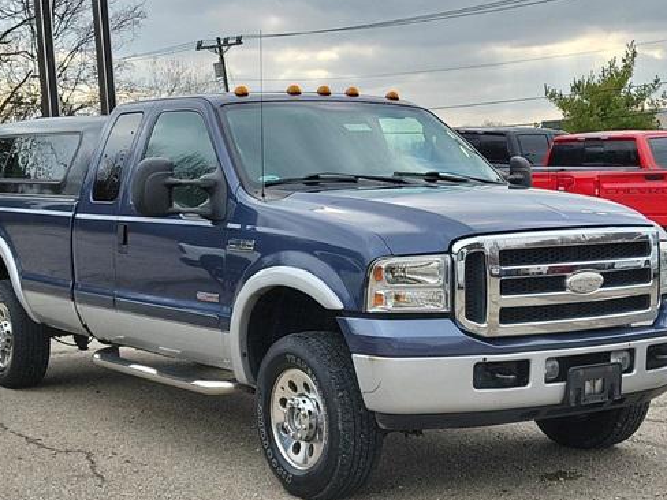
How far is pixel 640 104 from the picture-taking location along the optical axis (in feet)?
171

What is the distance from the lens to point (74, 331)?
764cm

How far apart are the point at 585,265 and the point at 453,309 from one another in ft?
2.37

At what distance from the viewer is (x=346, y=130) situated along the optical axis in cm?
647

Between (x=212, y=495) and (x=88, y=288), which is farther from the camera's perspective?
(x=88, y=288)

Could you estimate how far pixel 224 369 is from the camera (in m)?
6.09

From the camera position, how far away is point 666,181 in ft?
45.3

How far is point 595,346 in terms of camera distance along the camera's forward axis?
5085mm

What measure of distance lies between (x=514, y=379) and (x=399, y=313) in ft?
1.92

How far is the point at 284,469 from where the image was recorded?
17.6 ft

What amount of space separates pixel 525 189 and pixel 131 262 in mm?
2368

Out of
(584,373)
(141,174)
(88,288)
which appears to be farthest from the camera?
(88,288)

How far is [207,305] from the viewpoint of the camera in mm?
5971

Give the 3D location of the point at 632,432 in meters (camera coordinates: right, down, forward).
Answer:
(1.62, 0.99, 5.99)

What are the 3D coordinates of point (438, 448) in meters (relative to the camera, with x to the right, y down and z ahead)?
(0.59, 1.12, 6.21)

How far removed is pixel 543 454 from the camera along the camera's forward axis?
239 inches

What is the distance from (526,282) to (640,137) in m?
11.5

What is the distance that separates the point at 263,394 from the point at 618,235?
190 centimetres

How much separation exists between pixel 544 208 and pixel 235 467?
2.14 metres

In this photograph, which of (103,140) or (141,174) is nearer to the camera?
(141,174)

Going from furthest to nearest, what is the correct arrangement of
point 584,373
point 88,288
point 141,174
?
point 88,288 → point 141,174 → point 584,373

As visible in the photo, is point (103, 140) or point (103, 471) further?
point (103, 140)

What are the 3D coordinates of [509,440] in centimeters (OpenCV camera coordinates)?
(102, 110, 640)
